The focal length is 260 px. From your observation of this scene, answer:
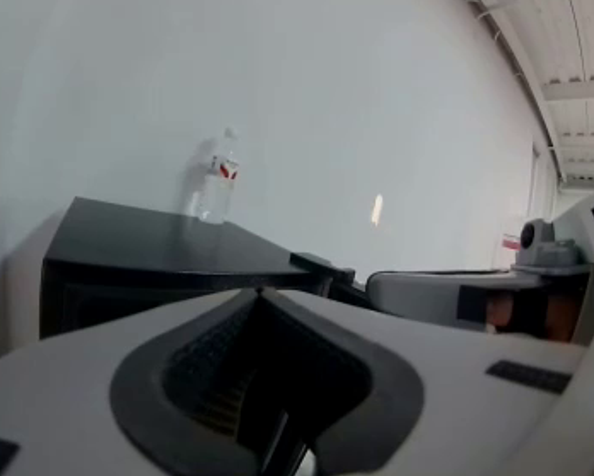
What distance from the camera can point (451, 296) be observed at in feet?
0.478

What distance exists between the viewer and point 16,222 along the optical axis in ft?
1.154

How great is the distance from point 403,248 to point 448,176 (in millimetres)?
493

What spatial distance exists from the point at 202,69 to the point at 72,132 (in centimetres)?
33.3

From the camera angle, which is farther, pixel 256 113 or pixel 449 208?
pixel 449 208

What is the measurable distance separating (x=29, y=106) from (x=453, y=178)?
1.724m

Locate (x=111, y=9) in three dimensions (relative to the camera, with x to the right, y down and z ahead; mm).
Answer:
(-389, -471, 314)

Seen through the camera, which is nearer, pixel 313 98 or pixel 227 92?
pixel 227 92

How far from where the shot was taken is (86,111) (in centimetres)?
37.3

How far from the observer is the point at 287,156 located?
27.53 inches

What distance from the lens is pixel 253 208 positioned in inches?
26.95

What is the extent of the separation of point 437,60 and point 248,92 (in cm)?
109.6

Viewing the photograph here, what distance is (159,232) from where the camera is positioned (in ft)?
1.217

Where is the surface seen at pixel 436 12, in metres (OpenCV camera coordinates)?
(0.816, -1.123, 0.986)

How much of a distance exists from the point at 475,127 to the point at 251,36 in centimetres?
154.1

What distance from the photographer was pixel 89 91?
36.1cm

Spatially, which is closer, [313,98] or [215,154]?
[215,154]

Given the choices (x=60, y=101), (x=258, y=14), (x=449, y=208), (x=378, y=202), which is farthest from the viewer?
(x=449, y=208)

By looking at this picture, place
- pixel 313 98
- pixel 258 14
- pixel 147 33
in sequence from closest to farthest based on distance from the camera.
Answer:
pixel 147 33
pixel 258 14
pixel 313 98

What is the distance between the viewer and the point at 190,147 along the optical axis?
0.539m

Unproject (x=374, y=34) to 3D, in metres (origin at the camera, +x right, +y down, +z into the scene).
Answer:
(0.329, -0.735, 0.772)

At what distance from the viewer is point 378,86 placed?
0.838 meters

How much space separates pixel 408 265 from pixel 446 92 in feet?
2.905
